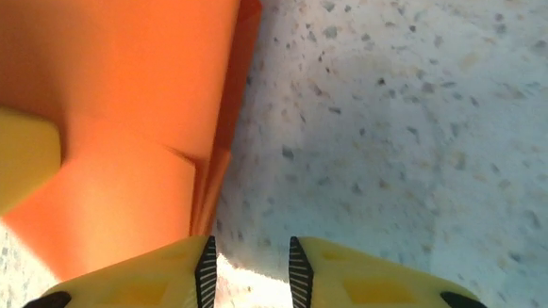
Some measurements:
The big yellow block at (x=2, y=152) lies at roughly 86 mm from the camera.
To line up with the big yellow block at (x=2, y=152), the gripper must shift left.
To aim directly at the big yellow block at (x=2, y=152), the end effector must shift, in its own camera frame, up.
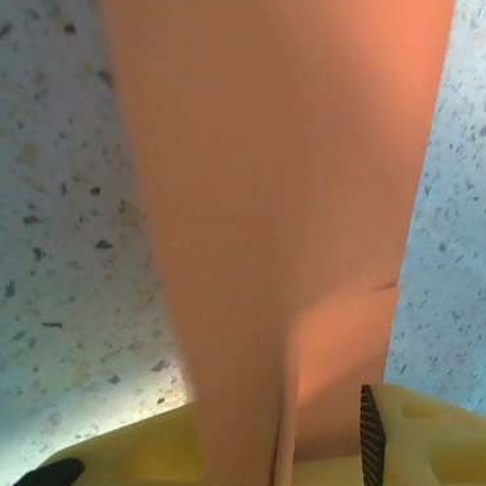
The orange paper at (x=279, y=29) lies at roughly 87 mm from the camera.
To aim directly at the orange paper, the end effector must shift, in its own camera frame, up.
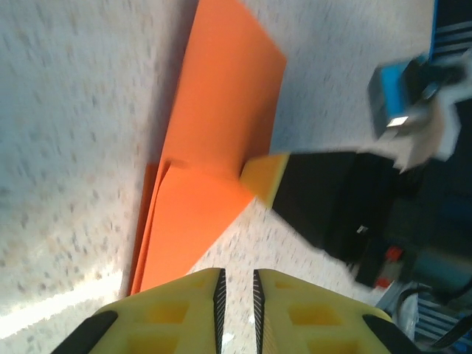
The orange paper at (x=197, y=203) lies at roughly 173 mm from the camera.
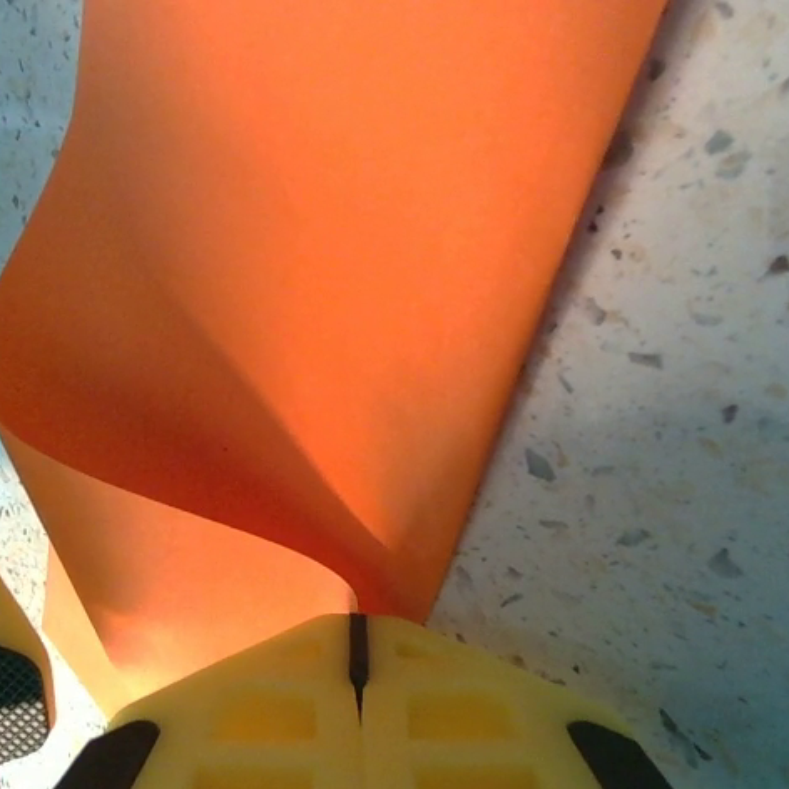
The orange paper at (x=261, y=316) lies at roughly 99 mm from the camera.
